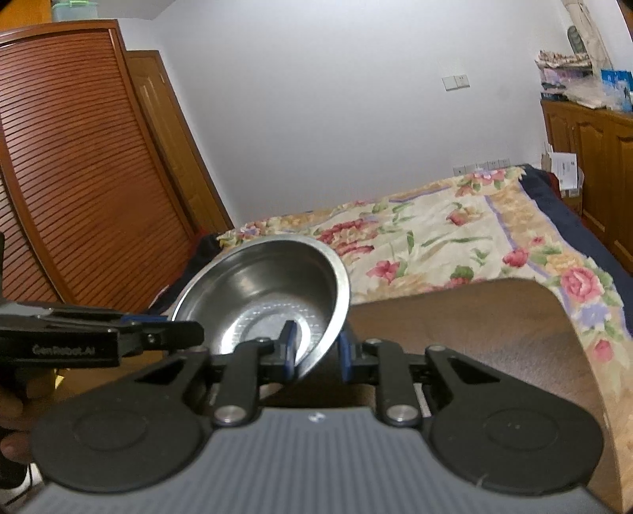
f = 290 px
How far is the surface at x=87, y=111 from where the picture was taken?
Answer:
The surface at x=87, y=111 sits about 778mm away.
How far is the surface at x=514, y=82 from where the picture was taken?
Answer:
The surface at x=514, y=82 sits about 1286mm away.
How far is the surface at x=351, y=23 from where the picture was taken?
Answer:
The surface at x=351, y=23 sits about 1387mm away.
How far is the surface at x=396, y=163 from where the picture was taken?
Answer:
The surface at x=396, y=163 sits about 1818mm away.
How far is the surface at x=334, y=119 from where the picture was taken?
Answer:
The surface at x=334, y=119 sits about 1767mm away.
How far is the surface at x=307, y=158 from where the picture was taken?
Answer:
The surface at x=307, y=158 sits about 1954mm away.
